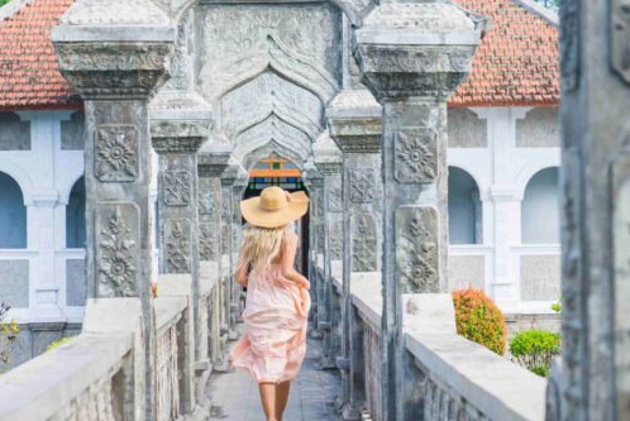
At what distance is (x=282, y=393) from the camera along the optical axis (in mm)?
9691

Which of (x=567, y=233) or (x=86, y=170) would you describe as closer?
(x=567, y=233)

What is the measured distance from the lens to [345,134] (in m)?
13.1

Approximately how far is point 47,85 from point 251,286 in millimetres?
15257

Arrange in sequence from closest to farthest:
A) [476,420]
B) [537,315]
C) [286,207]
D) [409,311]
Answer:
1. [476,420]
2. [409,311]
3. [286,207]
4. [537,315]

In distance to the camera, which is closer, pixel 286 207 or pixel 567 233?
pixel 567 233

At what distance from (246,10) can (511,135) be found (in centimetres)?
1251

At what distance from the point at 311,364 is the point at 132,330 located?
8.85 m

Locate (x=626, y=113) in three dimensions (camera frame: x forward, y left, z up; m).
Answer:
(2.97, -0.68, 0.21)

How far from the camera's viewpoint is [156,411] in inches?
333

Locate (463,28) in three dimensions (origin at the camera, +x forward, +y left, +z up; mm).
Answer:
(7680, -835, 1021)

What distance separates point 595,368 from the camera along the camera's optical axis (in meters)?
2.95

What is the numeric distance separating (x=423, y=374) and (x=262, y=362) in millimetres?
2668

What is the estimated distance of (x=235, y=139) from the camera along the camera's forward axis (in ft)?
64.4

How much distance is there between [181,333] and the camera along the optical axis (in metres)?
11.2

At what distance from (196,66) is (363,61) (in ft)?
21.6

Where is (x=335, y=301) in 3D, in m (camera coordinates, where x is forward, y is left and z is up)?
(17.50, -0.27, -1.17)

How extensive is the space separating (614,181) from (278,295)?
22.3ft

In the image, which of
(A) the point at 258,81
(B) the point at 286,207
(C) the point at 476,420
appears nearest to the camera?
(C) the point at 476,420

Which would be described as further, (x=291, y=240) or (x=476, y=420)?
(x=291, y=240)

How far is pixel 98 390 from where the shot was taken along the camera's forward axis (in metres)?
6.05

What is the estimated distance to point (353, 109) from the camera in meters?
12.9

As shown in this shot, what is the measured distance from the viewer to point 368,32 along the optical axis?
7.59 metres
